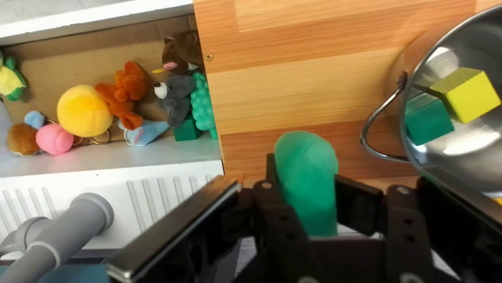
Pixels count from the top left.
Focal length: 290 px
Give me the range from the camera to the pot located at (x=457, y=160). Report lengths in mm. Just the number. 262
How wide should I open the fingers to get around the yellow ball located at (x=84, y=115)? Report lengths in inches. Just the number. 2.4
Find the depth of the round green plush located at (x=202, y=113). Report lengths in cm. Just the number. 35.5
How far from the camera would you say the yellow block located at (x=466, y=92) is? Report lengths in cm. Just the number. 21.7
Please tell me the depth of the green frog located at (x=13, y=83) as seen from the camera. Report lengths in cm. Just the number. 38.2
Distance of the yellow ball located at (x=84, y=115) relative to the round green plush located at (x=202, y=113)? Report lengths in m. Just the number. 0.144
